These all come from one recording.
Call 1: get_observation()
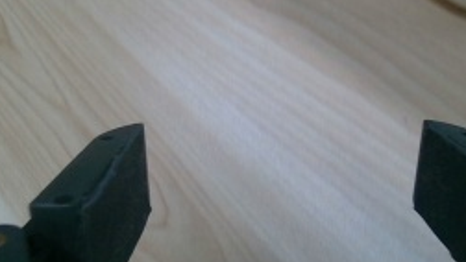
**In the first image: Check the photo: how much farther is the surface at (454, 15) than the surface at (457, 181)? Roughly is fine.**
5 in

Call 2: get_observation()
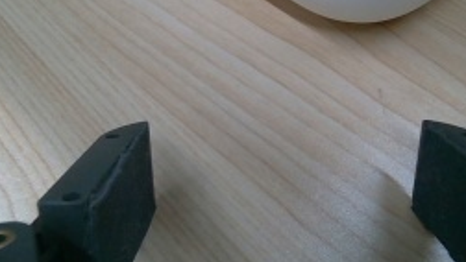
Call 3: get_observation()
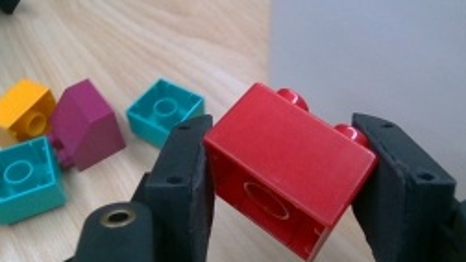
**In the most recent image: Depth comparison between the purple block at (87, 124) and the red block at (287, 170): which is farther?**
The purple block

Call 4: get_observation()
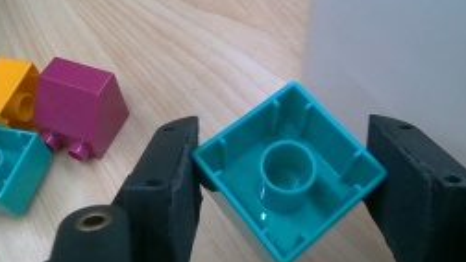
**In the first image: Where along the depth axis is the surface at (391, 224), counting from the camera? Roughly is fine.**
6 in

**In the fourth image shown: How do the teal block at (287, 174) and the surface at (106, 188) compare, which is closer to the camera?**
The teal block at (287, 174)

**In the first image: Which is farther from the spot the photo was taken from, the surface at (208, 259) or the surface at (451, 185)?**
The surface at (208, 259)

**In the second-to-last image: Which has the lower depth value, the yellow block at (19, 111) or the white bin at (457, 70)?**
The white bin

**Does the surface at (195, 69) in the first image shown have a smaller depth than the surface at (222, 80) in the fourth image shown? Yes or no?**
Yes

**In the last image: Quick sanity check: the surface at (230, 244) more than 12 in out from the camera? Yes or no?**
No

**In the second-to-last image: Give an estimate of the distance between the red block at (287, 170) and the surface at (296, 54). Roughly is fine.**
5 in

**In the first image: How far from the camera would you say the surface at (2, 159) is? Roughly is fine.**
6 in

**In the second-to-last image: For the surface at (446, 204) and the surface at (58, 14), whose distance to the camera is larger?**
The surface at (58, 14)

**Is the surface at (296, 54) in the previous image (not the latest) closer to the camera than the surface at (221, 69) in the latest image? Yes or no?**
Yes

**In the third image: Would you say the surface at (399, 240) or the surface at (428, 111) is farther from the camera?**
The surface at (428, 111)

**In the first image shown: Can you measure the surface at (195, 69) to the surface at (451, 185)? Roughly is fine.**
5 in

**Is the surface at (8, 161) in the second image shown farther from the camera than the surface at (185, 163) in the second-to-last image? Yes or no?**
Yes

